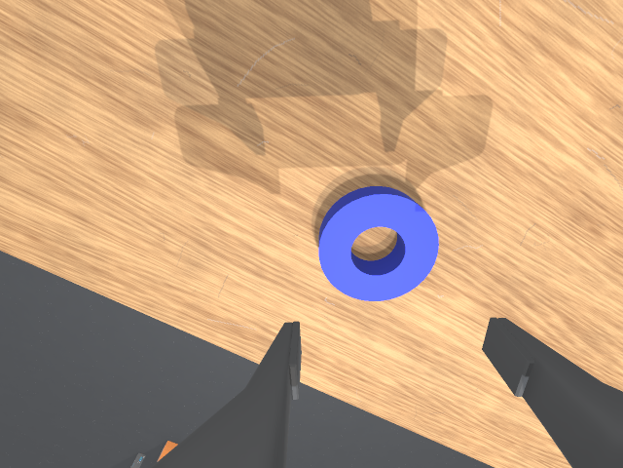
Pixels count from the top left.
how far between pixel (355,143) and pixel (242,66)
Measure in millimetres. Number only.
72

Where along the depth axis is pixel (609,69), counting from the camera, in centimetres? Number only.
14.3

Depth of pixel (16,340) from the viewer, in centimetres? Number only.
113.3

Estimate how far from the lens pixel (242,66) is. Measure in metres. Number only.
0.147

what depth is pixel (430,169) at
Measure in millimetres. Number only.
164

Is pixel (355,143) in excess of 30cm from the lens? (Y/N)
N

